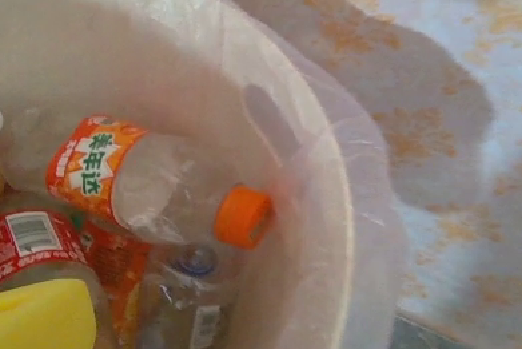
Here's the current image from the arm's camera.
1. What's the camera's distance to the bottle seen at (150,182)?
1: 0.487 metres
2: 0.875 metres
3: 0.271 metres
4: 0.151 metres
3
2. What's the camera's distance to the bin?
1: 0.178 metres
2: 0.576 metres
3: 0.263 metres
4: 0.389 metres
3
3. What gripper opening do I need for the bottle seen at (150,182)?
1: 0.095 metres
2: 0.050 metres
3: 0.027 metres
2
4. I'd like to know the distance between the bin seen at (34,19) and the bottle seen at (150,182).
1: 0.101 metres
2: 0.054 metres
1
